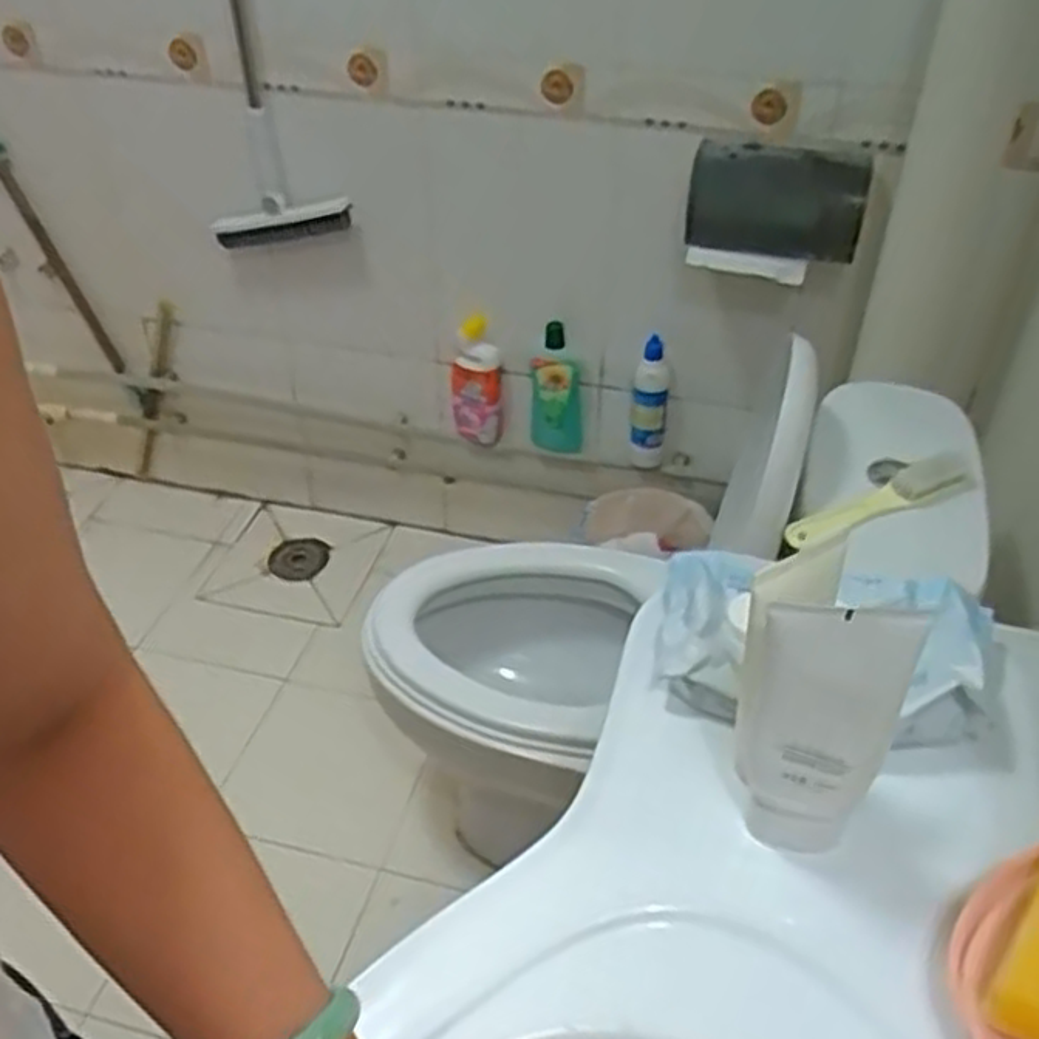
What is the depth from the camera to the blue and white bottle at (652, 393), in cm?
166.6
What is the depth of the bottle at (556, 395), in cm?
170.6
